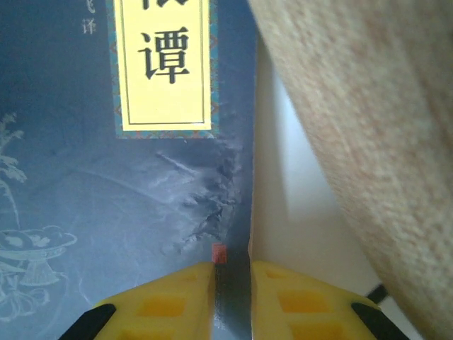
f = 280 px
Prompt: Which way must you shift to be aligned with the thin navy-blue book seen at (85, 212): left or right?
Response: left

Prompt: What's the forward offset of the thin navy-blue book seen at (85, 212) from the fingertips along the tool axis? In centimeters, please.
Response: 1.0 centimeters

